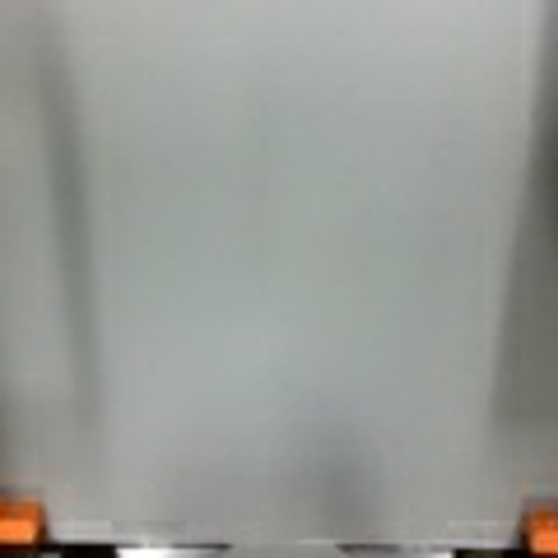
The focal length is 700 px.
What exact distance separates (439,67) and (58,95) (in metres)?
0.170

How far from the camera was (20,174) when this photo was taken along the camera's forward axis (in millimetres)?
325

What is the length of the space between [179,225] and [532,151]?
16.8cm

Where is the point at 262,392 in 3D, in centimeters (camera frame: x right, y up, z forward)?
(-2.0, -4.7, 36.0)

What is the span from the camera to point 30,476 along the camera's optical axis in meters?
0.369

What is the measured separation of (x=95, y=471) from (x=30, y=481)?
0.033 metres

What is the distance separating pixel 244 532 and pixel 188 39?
0.822 ft

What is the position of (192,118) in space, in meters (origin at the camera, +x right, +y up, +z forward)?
(-0.049, 0.083, 0.319)

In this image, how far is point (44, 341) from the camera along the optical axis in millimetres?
350

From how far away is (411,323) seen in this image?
0.351m

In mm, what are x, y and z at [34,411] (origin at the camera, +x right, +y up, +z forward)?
(-135, -56, 360)

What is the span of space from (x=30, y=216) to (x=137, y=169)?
55mm

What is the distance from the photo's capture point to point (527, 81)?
320 mm

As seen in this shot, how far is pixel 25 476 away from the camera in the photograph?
369 mm

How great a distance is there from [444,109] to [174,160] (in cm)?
12.5

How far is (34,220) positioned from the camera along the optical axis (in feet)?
1.089

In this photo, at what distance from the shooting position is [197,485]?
374 mm

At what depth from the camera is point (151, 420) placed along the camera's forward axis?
36.3 centimetres
